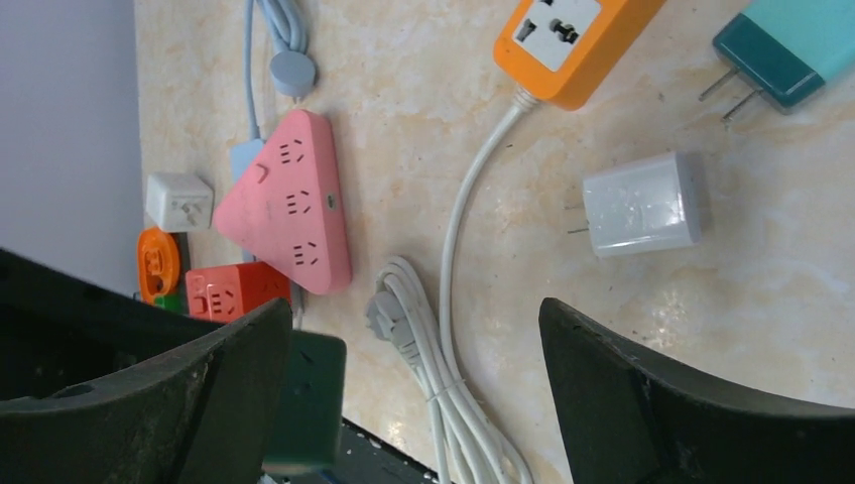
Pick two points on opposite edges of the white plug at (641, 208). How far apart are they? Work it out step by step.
Real size ≈ 4.0 cm
Edge pixels: (633, 163), (650, 250)
Size in the image = √((650 − 633)² + (250 − 163)²) = 89 px
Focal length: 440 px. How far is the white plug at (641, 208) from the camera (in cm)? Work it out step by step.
Distance from the camera = focal length × real size / size in the image = 440 × 4.0 / 89 = 19.8 cm
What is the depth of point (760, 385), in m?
0.19
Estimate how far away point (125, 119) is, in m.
0.72
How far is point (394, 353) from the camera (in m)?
0.34
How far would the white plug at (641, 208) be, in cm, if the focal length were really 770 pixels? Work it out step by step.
Distance from the camera = focal length × real size / size in the image = 770 × 4.0 / 89 = 34.6 cm
